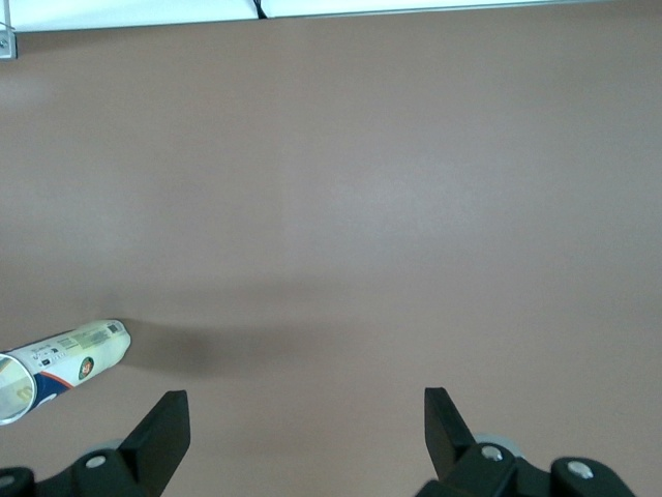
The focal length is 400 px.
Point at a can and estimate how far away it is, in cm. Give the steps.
Location: (73, 351)
Endpoints: (43, 340), (70, 389)
Size in pixels = sqrt((70 - 43)**2 + (389 - 340)**2) = 56 px
True size ~ 6.7 cm
Distance from the camera = focal length * true size / size in pixels = 400 * 6.7 / 56 = 47.9 cm
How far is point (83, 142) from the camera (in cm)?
61.9
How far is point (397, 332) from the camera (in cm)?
61.9
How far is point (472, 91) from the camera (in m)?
0.60
